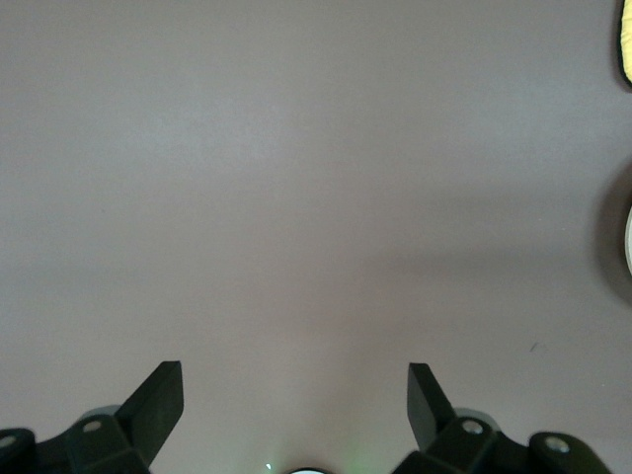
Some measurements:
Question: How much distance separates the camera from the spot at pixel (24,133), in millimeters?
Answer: 604 mm.

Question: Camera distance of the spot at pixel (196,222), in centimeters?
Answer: 62.1 cm.

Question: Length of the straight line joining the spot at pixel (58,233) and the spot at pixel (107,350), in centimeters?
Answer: 21.9 cm.

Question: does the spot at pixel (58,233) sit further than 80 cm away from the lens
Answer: No.

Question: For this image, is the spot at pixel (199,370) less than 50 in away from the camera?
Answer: Yes.

